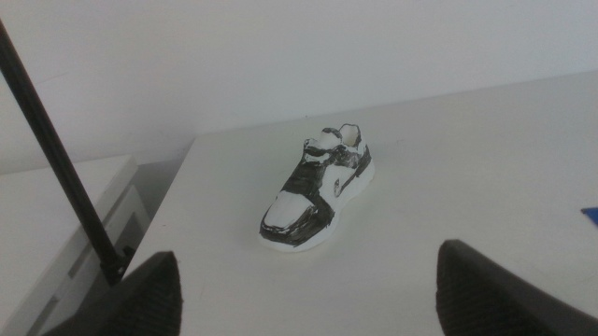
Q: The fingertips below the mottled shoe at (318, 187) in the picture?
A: Yes
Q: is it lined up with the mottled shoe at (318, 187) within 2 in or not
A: No
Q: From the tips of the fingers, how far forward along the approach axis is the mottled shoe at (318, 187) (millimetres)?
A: 246 mm
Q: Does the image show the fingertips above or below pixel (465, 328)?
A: Above
